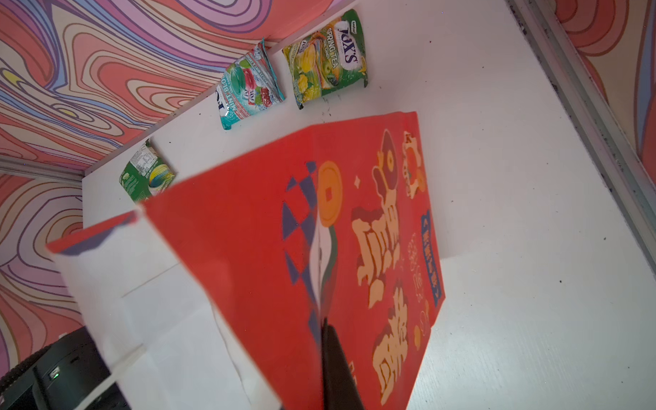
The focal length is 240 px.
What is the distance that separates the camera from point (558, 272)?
0.32 meters

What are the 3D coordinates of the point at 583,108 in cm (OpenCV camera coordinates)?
(34.0, -12.1, 33.9)

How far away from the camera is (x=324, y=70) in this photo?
420mm

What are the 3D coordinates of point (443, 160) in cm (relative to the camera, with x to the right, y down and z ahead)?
(17.5, -6.4, 37.6)

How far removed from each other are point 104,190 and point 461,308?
91.7 cm

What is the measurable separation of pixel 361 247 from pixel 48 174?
1035mm

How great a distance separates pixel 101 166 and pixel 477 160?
99.4cm

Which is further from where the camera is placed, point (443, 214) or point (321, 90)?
point (321, 90)

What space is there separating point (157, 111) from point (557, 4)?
0.83 metres

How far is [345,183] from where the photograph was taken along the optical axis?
11.4 centimetres

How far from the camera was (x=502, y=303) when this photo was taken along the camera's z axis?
33.2 centimetres

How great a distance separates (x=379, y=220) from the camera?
14.2 centimetres

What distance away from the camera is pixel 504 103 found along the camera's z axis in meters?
0.36

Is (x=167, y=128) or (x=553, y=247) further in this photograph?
(x=167, y=128)

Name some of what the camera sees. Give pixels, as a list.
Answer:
- red paper bag (265, 230)

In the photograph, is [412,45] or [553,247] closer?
[553,247]

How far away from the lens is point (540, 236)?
32.7cm

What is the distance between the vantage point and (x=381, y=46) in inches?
16.93
